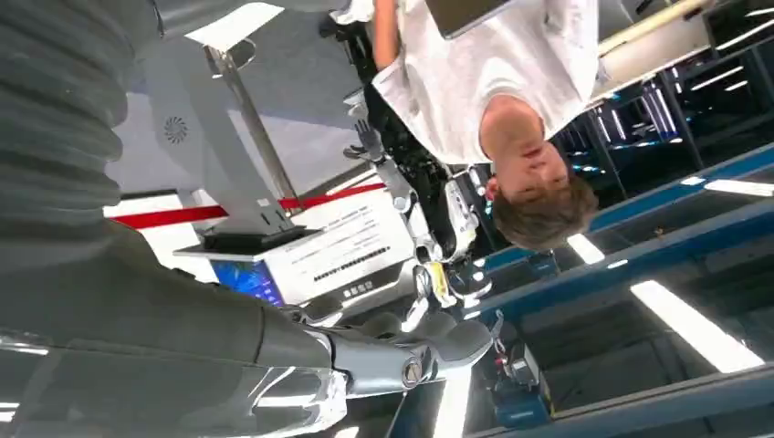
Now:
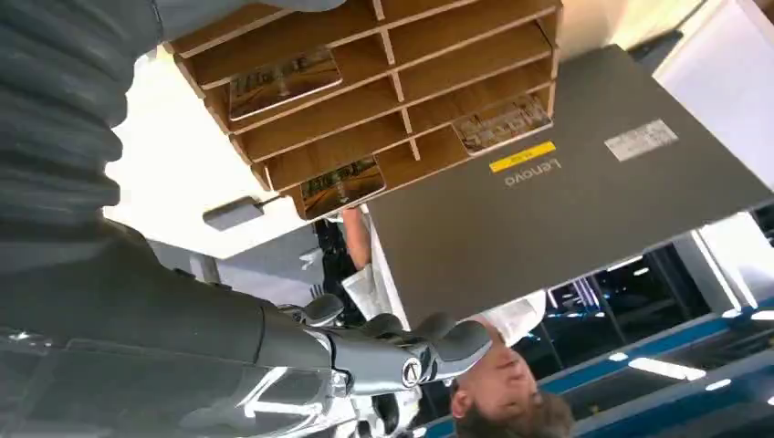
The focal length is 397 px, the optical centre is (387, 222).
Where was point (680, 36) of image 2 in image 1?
out of view
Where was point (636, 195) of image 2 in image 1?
out of view
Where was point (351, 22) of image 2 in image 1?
out of view
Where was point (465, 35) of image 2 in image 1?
out of view
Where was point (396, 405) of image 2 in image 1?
[453, 233]
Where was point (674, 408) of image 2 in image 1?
[753, 225]
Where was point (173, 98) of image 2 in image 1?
out of view
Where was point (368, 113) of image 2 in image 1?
out of view
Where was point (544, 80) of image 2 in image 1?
out of view
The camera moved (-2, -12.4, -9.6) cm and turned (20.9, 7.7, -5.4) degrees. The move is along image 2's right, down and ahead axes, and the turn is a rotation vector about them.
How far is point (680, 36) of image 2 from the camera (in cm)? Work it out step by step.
Match in image 1: out of view, so can't triangulate
Depth by eye ≈ 50.6 cm
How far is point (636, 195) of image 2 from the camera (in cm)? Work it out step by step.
Match in image 1: out of view, so can't triangulate
Depth by eye ≈ 38.0 cm
